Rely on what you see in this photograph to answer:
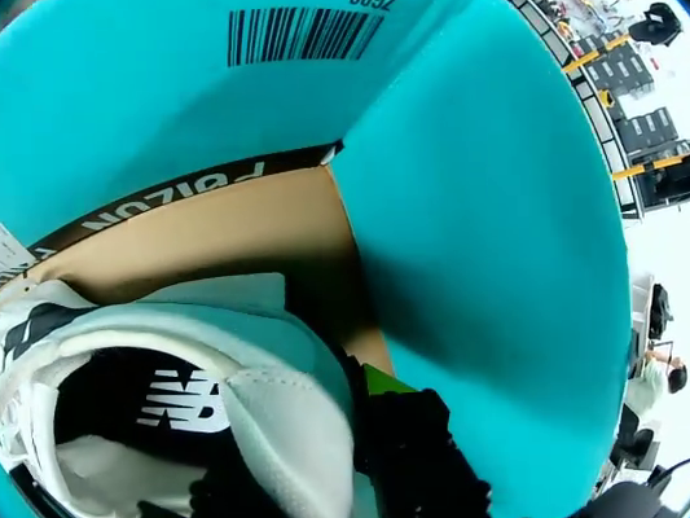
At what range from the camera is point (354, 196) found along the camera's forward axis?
15.6cm

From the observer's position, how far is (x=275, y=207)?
162mm

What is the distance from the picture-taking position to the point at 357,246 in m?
0.175

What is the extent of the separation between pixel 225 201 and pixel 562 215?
163 millimetres

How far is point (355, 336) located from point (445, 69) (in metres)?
0.154

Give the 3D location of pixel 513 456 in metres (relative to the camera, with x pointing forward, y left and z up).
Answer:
(0.081, -0.077, -0.089)

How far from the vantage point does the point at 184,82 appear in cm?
5.5

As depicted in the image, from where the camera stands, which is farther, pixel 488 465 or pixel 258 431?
pixel 488 465

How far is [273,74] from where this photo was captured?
0.223ft

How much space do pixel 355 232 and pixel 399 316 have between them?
0.194 ft

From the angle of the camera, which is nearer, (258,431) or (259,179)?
(258,431)

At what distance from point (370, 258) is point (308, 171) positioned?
0.070 m

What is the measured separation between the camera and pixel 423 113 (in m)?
0.084

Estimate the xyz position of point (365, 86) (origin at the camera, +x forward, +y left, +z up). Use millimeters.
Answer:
(89, -8, 66)

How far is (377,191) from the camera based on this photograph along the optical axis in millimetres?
131

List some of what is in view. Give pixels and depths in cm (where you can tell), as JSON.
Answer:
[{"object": "shoe", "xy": [167, 374]}, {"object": "teal box wall", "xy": [478, 206], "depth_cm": 7.8}]

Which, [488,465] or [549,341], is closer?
[549,341]

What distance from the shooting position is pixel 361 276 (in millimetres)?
177
